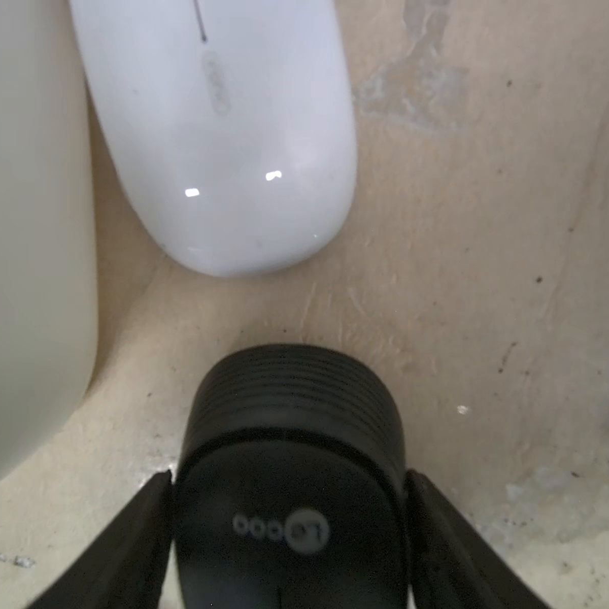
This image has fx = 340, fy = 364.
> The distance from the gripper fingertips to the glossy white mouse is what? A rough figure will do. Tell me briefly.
Approximately 9 centimetres.
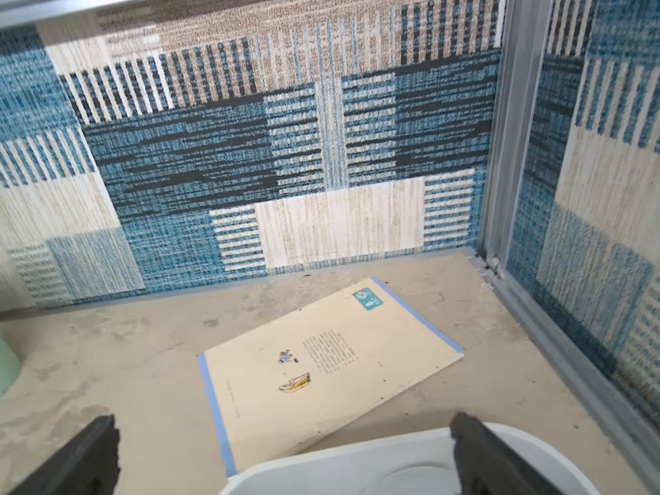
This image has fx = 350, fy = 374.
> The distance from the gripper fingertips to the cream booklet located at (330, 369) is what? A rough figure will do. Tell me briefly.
Approximately 31 centimetres.
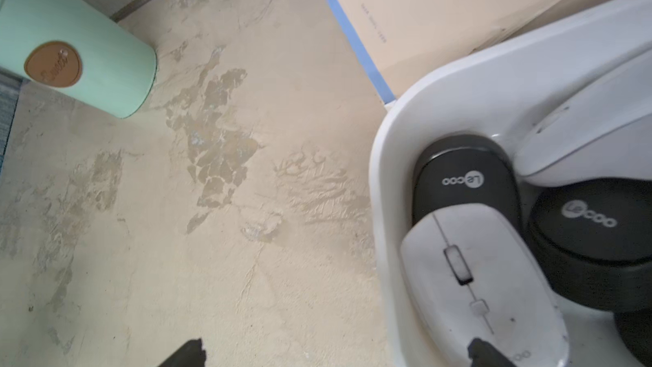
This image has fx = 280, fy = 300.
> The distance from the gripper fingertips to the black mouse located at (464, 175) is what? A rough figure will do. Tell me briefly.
Approximately 12 centimetres.
